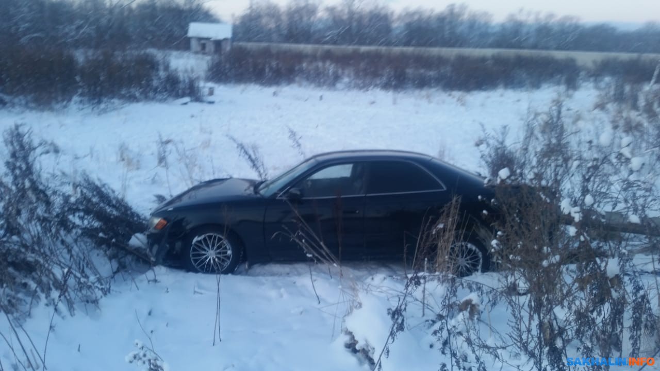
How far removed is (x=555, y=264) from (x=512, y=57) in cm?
2767

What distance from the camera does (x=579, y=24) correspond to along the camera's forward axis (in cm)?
3906

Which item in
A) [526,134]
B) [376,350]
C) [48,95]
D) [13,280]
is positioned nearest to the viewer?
[376,350]

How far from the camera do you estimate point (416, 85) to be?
24.6m

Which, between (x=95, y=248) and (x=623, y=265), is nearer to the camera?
(x=623, y=265)

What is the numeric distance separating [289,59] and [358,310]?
2637 centimetres

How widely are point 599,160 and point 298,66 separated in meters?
24.3

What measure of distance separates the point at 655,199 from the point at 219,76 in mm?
24713

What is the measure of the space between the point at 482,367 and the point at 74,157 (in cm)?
968

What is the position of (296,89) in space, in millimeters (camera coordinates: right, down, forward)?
(-1594, -4514, 23984)

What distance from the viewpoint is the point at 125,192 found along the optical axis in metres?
8.07

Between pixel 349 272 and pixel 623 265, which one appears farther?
pixel 349 272

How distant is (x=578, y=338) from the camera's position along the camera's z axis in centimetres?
370

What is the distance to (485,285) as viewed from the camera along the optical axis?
445 centimetres

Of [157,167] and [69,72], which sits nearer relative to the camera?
[157,167]

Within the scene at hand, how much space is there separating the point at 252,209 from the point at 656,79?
21267 mm

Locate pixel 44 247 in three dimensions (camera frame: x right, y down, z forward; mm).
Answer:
(-2777, 600, 4945)

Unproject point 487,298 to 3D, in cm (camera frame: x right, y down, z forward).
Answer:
(139, 99, 447)

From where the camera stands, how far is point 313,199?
5.49m

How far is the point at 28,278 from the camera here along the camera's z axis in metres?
4.59

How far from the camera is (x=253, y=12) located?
46.9 meters

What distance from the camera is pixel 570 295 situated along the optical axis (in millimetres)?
3693

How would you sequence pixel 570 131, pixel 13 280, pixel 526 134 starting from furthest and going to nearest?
1. pixel 570 131
2. pixel 526 134
3. pixel 13 280
